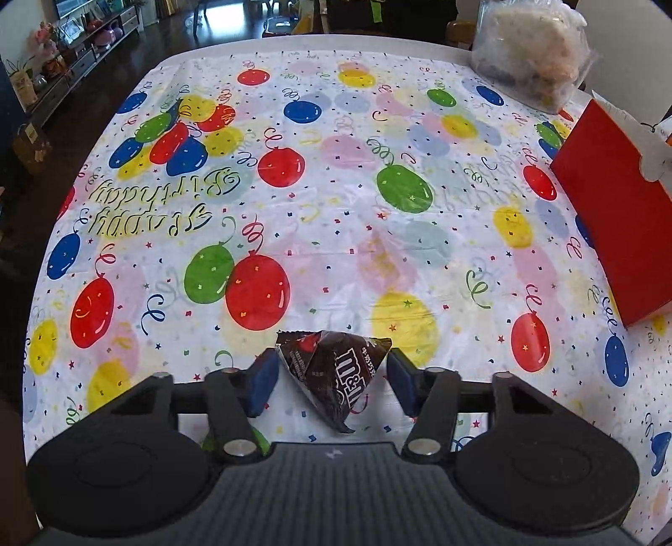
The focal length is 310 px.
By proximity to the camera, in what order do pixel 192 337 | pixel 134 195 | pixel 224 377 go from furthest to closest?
pixel 134 195 → pixel 192 337 → pixel 224 377

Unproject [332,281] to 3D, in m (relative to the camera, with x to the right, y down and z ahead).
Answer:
(0.000, 0.001, 0.200)

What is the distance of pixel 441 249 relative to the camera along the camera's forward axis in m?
0.218

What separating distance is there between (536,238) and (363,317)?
175 mm

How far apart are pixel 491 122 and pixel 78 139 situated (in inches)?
86.44

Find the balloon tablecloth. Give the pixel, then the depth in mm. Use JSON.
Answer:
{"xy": [336, 189], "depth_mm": 238}

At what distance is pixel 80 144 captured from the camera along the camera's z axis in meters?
1.331

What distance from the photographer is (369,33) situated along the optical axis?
1416mm

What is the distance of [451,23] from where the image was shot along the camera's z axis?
0.552 m

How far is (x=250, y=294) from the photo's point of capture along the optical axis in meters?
0.193

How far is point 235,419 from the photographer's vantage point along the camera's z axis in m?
0.071

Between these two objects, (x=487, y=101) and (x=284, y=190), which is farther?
(x=487, y=101)

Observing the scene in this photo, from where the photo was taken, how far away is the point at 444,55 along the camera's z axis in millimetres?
414

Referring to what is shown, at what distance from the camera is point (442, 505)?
0.042 metres

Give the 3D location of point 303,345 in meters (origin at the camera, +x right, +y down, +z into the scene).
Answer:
(-0.014, 0.030, 0.145)

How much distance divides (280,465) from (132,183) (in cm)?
27.5

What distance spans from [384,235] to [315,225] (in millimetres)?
49

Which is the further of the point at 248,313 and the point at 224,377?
the point at 248,313
